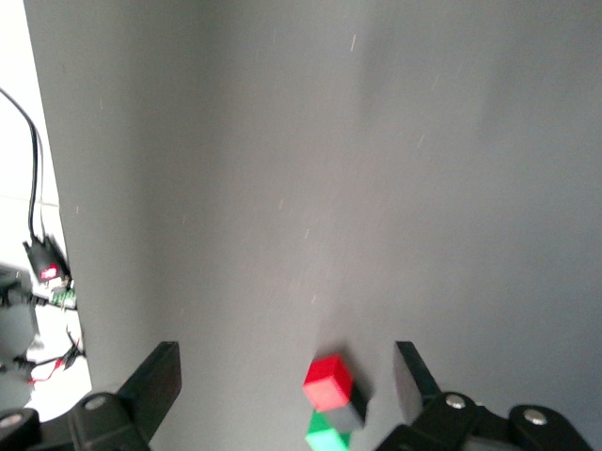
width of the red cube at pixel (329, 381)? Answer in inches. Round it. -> 2
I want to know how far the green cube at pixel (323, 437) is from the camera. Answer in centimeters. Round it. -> 38
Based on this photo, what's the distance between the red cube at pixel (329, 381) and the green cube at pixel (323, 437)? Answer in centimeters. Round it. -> 7
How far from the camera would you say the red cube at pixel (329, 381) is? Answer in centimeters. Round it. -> 35
